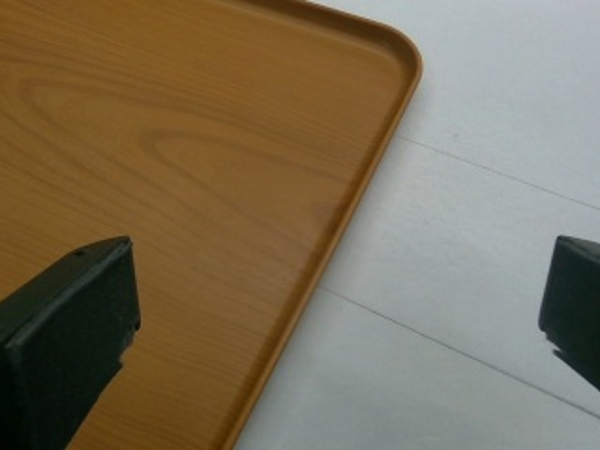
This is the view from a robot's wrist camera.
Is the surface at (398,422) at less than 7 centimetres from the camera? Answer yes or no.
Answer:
no
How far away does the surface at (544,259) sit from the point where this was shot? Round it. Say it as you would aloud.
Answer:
nineteen centimetres
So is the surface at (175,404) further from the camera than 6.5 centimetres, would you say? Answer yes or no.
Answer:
yes
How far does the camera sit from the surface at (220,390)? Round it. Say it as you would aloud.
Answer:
sixteen centimetres
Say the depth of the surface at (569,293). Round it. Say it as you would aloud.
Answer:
eight centimetres
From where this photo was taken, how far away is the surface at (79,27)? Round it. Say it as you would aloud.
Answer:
twenty-six centimetres
